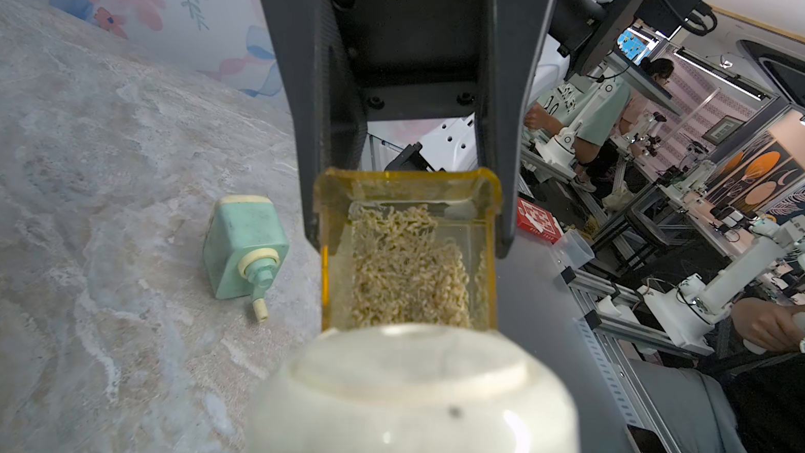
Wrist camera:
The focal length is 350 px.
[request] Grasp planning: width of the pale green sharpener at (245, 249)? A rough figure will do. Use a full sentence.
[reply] The estimated width of the pale green sharpener at (245, 249) is 8 cm.
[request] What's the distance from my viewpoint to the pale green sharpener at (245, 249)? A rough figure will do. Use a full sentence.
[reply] Measured from the camera, the pale green sharpener at (245, 249) is 30 cm away.
